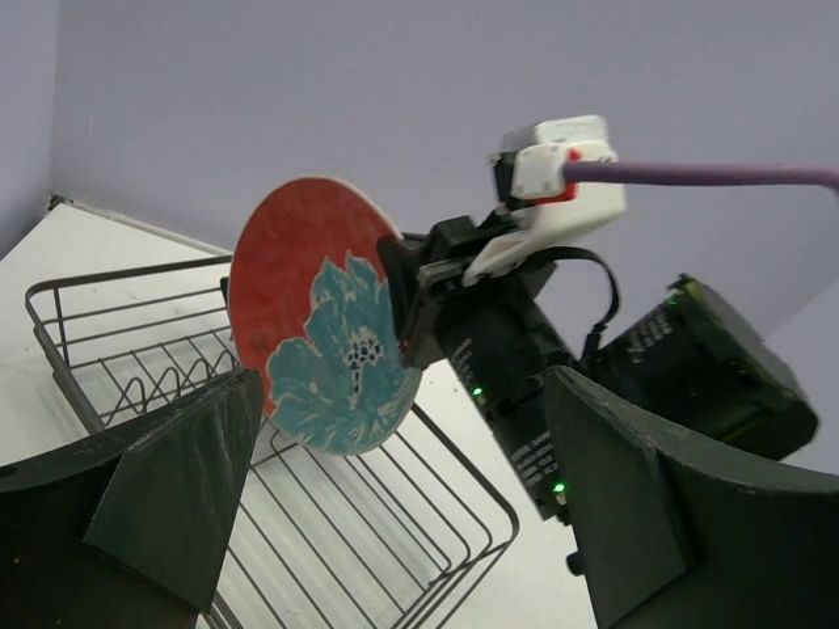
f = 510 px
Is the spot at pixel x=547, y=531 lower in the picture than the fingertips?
yes
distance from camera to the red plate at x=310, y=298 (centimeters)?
41.1
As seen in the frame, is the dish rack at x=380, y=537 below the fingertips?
yes
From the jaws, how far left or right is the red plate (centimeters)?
8.4 to the left
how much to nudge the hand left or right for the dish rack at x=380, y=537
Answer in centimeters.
3.6 to the left
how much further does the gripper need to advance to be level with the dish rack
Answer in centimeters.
7.0
